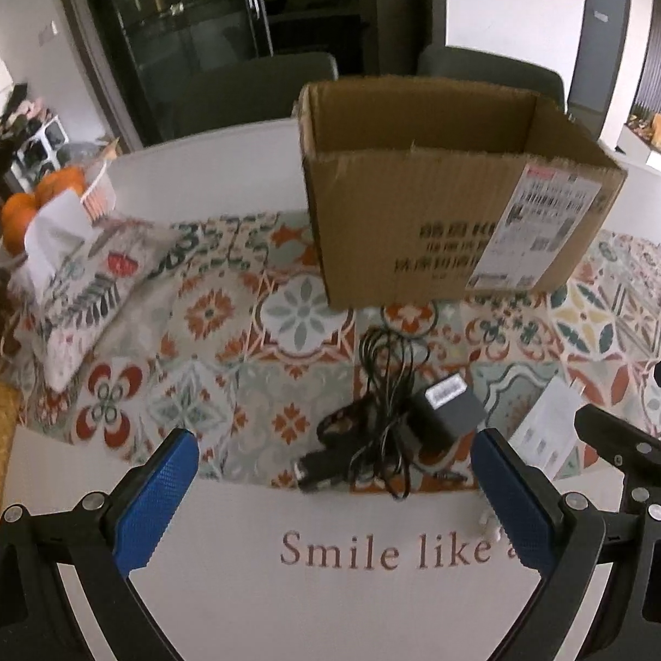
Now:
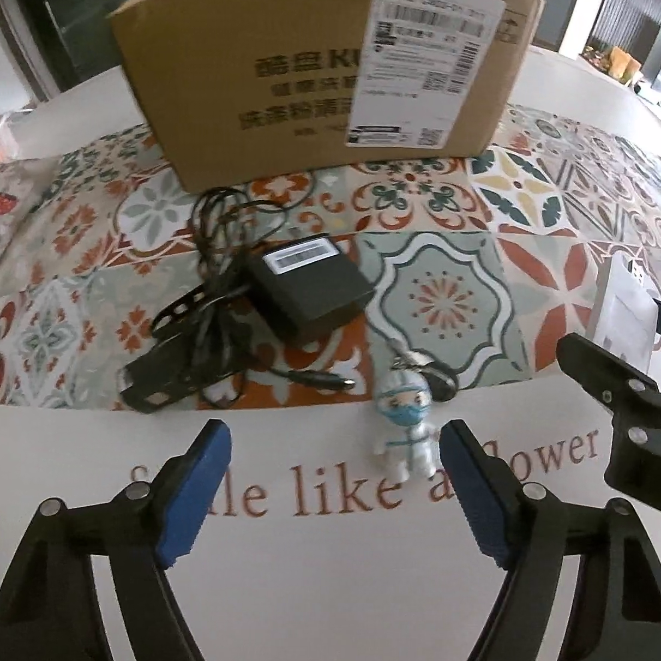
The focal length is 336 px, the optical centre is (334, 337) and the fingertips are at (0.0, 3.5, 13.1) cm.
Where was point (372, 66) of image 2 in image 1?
[501, 234]
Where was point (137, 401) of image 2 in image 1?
[308, 485]
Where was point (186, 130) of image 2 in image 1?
[350, 265]
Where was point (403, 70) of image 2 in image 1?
[521, 237]
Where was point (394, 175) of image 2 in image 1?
[496, 311]
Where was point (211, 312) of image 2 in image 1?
[386, 432]
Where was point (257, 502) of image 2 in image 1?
[392, 559]
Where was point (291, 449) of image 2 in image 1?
[420, 522]
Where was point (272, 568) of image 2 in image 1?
[395, 606]
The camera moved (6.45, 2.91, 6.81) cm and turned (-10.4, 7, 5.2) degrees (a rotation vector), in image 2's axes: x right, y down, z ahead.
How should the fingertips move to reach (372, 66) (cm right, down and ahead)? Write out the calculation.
In image 1: (501, 234)
Lens distortion: too large to triangulate
Depth ≈ 14.1 cm
Right of the camera ≈ 2.1 cm
Down from the camera ≈ -15.1 cm
From the fingertips = (right, down, depth) - fingertips = (2.1, -15.1, 14.1) - (0.0, 3.5, 13.1) = (2.1, -18.6, 1.0) cm
Between the fingers? no
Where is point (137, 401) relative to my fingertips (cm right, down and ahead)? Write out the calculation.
In image 1: (308, 485)
Lens distortion: too large to triangulate
Depth ≈ 14.3 cm
Right of the camera ≈ -9.7 cm
Down from the camera ≈ 3.2 cm
From the fingertips = (right, down, depth) - fingertips = (-9.7, 3.2, 14.3) - (0.0, 3.5, 13.1) = (-9.7, -0.3, 1.2) cm
Between the fingers? no
